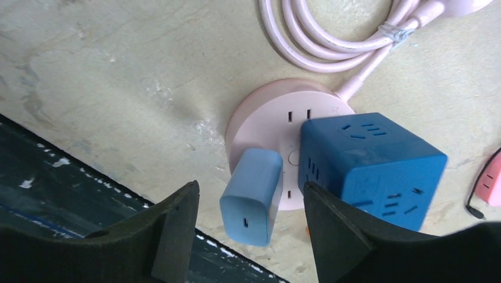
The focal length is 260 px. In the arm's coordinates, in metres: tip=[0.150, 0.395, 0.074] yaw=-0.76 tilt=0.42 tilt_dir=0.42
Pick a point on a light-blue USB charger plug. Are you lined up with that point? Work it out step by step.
Light-blue USB charger plug: pixel (249, 200)
Going straight down, the gripper lands at: (252, 190)
Offset right in the picture ≈ -0.003 m
Offset up in the picture ≈ 0.002 m
Picture right, in the arm's axes = (cos(yaw), sin(yaw)) = (cos(-0.76), sin(-0.76)) = (0.725, -0.689)
Picture up, in the arm's axes = (-sin(yaw), cos(yaw)) = (0.689, 0.725)
Move = offset right · picture right + offset up · picture up = -0.003 · (0.725, -0.689) + 0.002 · (0.689, 0.725) = (-0.001, 0.004) m
New position = tip + move = (0.150, 0.395) + (-0.001, 0.004) = (0.149, 0.399) m
Length of the move = √((-0.001)² + 0.004²) = 0.004 m
Lined up (within 0.02 m)? 0.004 < 0.02, so yes
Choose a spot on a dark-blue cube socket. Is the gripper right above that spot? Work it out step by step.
Dark-blue cube socket: pixel (369, 161)
Going straight down, the gripper lands at: (252, 190)
Offset right in the picture ≈ 0.056 m
Offset up in the picture ≈ 0.025 m
Picture right, in the arm's axes = (cos(yaw), sin(yaw)) = (cos(-0.76), sin(-0.76)) = (0.725, -0.689)
Picture up, in the arm's axes = (-sin(yaw), cos(yaw)) = (0.689, 0.725)
Move = offset right · picture right + offset up · picture up = 0.056 · (0.725, -0.689) + 0.025 · (0.689, 0.725) = (0.058, -0.020) m
New position = tip + move = (0.150, 0.395) + (0.058, -0.020) = (0.208, 0.375) m
Length of the move = √(0.058² + (-0.020)²) = 0.061 m
Lined up (within 0.02 m)? 0.061 ≥ 0.02, so no
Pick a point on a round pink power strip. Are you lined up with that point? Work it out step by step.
Round pink power strip: pixel (293, 100)
Going straight down, the gripper lands at: (252, 190)
Offset right in the picture ≈ 0.032 m
Offset up in the picture ≈ 0.043 m
Picture right, in the arm's axes = (cos(yaw), sin(yaw)) = (cos(-0.76), sin(-0.76)) = (0.725, -0.689)
Picture up, in the arm's axes = (-sin(yaw), cos(yaw)) = (0.689, 0.725)
Move = offset right · picture right + offset up · picture up = 0.032 · (0.725, -0.689) + 0.043 · (0.689, 0.725) = (0.053, 0.009) m
New position = tip + move = (0.150, 0.395) + (0.053, 0.009) = (0.203, 0.404) m
Length of the move = √(0.053² + 0.009²) = 0.054 m
Lined up (within 0.02 m)? 0.054 ≥ 0.02, so no
